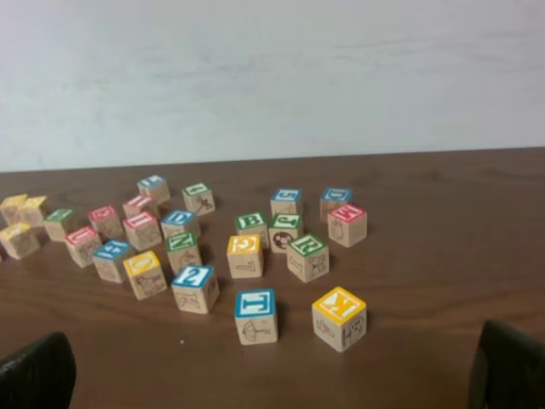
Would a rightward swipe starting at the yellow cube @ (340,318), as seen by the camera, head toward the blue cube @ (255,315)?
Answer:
No
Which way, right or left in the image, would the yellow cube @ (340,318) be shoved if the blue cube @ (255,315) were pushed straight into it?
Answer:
Right
